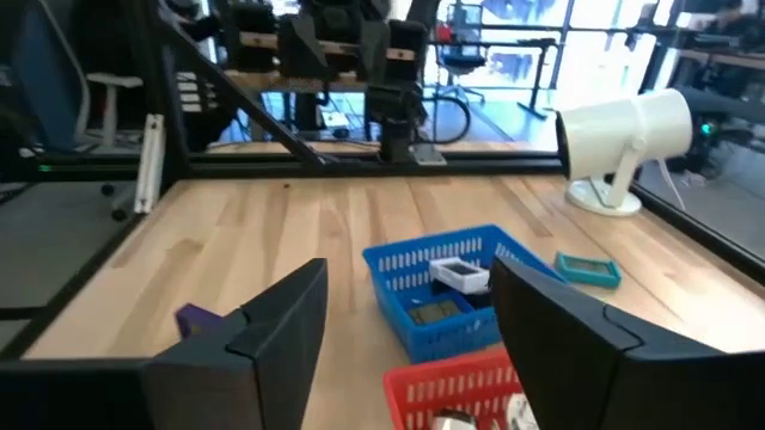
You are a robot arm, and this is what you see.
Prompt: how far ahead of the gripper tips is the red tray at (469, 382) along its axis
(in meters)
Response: The fingertips would come level with the red tray at (469, 382) after a forward move of 0.107 m.

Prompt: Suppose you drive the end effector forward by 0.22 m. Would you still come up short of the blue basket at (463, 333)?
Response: nope

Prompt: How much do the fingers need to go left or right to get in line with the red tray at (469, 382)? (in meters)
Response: For the fingers to line up with the red tray at (469, 382), the hand should shift 0.047 m to the right.

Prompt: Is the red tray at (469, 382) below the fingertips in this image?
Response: Yep.

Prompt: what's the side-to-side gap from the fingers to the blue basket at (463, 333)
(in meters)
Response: To line the gripper up with the blue basket at (463, 333), it needs to move 0.052 m to the right.

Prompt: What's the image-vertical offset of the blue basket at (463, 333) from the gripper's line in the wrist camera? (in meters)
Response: The up/down move of the end effector in its own frame that lines it up with the blue basket at (463, 333) is 0.137 m down.

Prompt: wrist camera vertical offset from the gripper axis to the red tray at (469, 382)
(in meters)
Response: The TCP, moving up or down in the tool frame to center on the red tray at (469, 382), needs to go 0.140 m down.

